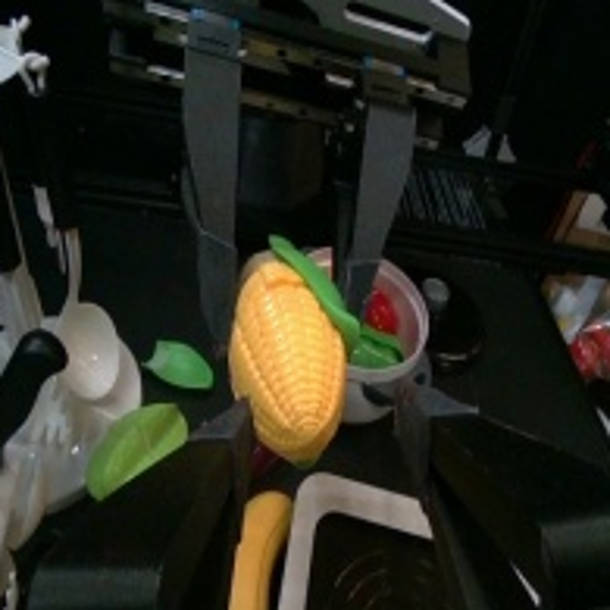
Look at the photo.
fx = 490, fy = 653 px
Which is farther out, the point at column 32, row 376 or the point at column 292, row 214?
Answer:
The point at column 292, row 214
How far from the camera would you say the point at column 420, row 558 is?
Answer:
Roughly 28.0 centimeters
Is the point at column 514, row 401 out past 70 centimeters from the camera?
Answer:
Nope
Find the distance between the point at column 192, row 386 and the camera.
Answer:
Roughly 37.1 centimeters
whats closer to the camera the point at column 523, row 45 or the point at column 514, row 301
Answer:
The point at column 514, row 301
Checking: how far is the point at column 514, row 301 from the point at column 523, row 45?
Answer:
Roughly 26.9 centimeters
